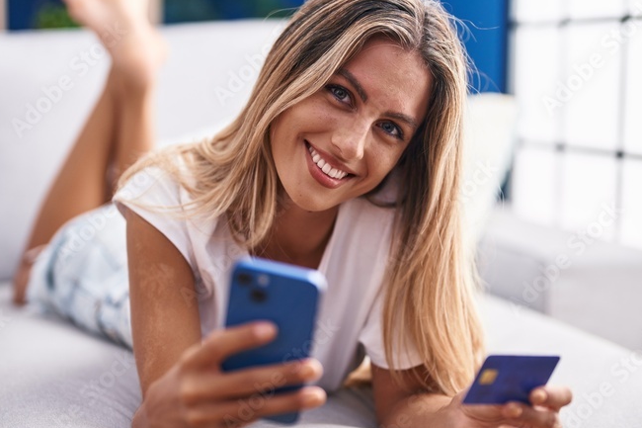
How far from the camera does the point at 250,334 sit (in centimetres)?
80

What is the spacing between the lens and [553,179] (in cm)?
281

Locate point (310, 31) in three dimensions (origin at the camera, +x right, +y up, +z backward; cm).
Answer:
(-1, 23, -114)

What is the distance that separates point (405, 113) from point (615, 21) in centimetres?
156

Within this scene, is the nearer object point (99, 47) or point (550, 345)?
point (550, 345)

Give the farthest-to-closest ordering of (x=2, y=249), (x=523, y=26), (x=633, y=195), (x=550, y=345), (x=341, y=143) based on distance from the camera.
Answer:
(x=523, y=26), (x=633, y=195), (x=2, y=249), (x=550, y=345), (x=341, y=143)

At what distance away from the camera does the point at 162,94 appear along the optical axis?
2.11 metres

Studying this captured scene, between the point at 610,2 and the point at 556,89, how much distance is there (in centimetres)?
33

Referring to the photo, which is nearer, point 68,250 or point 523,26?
point 68,250

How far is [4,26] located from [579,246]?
6.54 ft

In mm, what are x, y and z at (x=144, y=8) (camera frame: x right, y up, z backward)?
(-387, 450, -1964)

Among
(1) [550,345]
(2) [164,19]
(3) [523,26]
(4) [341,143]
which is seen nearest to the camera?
(4) [341,143]

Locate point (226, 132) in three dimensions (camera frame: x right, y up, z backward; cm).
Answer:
(-14, 12, -130)

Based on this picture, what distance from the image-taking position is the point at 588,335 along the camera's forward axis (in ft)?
5.28

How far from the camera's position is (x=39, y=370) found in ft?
4.47

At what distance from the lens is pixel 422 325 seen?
1.25 m

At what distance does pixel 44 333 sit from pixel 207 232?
55 centimetres

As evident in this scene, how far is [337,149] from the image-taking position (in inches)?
43.6

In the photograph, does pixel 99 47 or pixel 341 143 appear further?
pixel 99 47

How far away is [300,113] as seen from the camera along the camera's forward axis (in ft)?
3.71

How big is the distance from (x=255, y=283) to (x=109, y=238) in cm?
94

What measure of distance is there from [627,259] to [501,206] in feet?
3.27

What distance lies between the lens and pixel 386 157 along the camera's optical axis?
1143 mm
